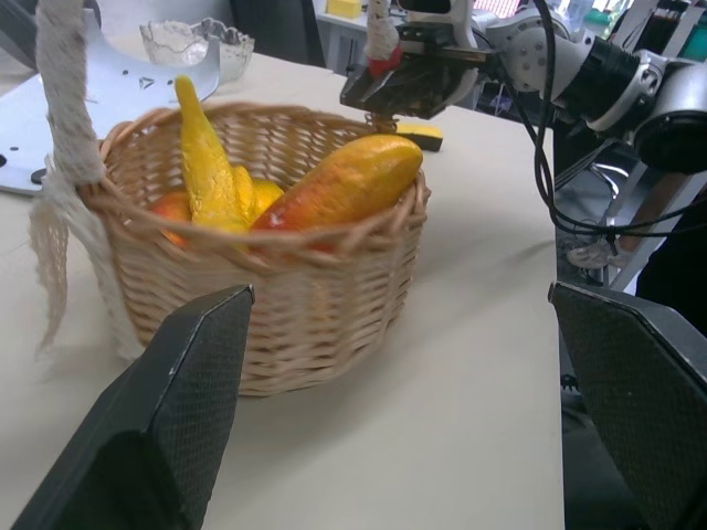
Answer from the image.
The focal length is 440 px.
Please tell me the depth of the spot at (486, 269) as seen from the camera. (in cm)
38.8 cm
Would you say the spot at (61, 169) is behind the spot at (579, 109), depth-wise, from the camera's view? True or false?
false
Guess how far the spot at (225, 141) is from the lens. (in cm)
33.3 cm
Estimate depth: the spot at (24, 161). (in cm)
38.5 cm
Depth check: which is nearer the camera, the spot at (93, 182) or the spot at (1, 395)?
the spot at (93, 182)
